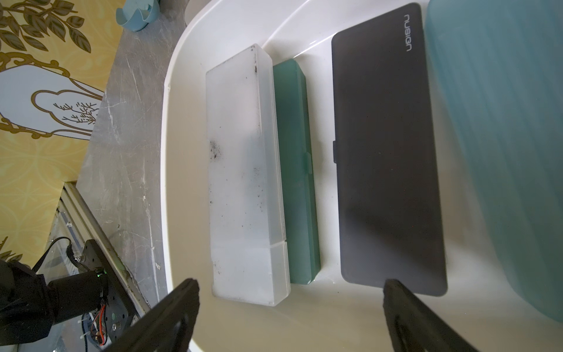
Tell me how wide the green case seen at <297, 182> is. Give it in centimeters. Approx. 3.0cm.
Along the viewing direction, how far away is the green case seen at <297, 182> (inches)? Approx. 7.2in.
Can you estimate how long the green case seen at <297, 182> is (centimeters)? Approx. 19.9cm.
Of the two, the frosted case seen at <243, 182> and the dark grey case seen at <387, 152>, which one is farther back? The frosted case.
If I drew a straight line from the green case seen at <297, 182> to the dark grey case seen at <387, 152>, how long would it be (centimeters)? Approx. 7.7cm.
